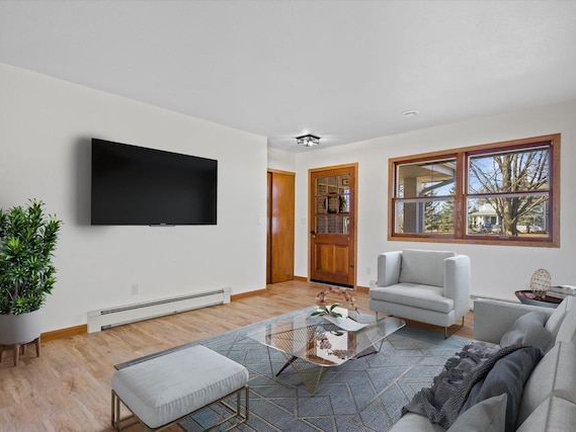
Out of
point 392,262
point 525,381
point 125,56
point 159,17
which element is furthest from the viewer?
point 392,262

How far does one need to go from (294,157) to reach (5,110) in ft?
14.5

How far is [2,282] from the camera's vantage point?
2491 millimetres

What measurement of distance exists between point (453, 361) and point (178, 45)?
2.86 metres

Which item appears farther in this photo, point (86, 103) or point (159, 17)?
point (86, 103)

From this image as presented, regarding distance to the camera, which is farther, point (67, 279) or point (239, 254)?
point (239, 254)

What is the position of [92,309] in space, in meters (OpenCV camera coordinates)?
(-2.03, 0.97, 3.33)

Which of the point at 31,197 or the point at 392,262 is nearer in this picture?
the point at 31,197

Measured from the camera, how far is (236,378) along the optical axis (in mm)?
1731

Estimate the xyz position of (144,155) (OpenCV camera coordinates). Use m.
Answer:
(-1.62, -0.68, 3.63)

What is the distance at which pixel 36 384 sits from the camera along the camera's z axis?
2.26m

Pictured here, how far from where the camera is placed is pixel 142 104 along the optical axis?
373 centimetres

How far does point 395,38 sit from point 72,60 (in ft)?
8.66

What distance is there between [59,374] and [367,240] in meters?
4.27

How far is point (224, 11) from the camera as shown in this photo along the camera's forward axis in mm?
2074

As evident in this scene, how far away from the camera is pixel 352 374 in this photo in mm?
2436

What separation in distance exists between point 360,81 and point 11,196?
336cm

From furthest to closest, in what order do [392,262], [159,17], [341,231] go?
1. [341,231]
2. [392,262]
3. [159,17]

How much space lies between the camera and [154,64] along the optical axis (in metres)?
2.80

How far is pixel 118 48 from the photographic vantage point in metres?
2.53

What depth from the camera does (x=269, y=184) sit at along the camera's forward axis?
5.90 meters

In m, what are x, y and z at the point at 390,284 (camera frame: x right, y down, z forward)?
(1.20, 0.81, 3.83)

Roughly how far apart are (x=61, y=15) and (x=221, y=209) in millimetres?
2832
